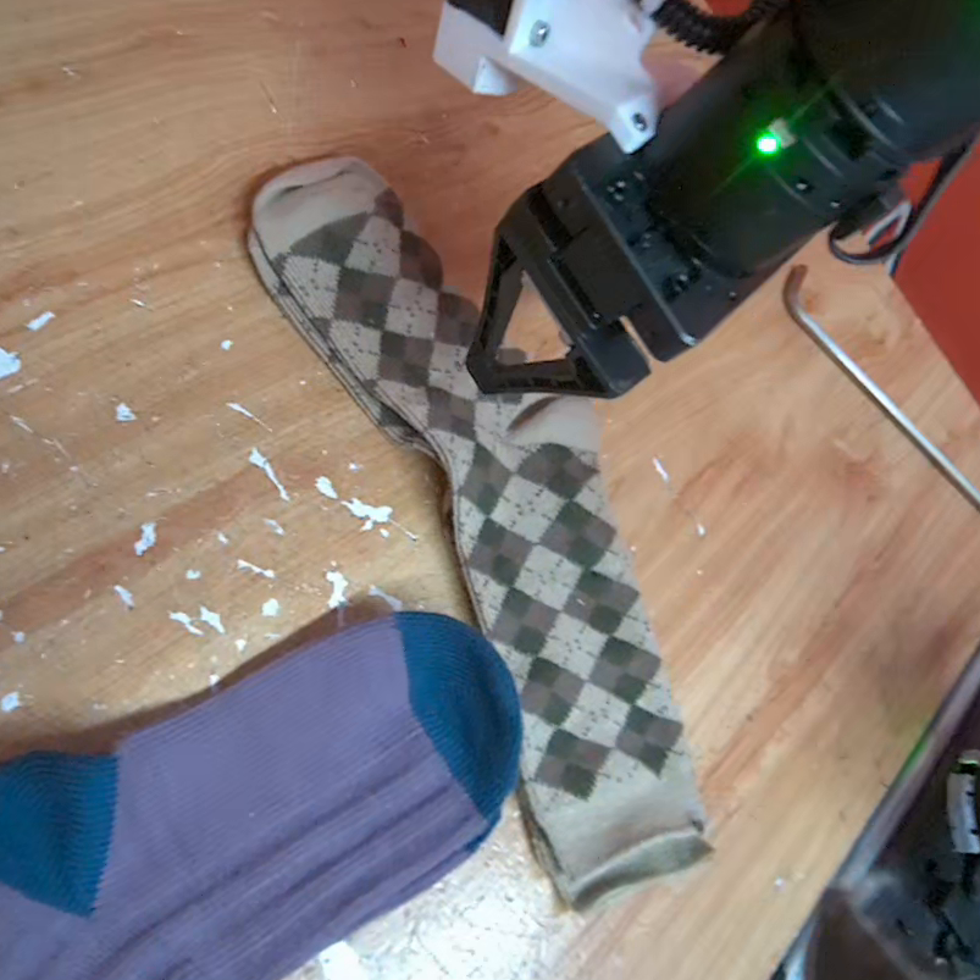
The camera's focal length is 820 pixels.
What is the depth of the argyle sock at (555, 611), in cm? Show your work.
Actual size ≈ 31.6 cm
Edges: (338, 159), (678, 868)
Size in pixels = √((678 - 338)² + (868 - 159)²) = 786 px
Depth = focal length × actual size / size in pixels = 820 × 31.6 / 786 = 33.0 cm
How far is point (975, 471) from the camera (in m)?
0.52
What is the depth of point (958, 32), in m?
0.19
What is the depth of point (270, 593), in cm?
30.0
